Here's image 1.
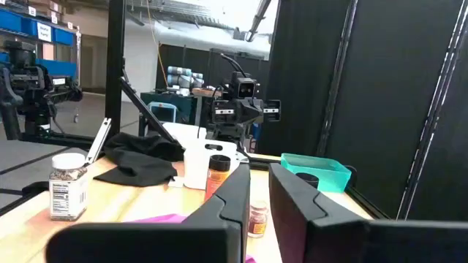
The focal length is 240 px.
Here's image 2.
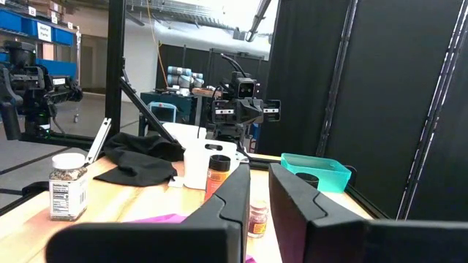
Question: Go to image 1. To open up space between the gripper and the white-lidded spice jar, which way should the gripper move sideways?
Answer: right

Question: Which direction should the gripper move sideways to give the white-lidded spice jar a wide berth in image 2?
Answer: right

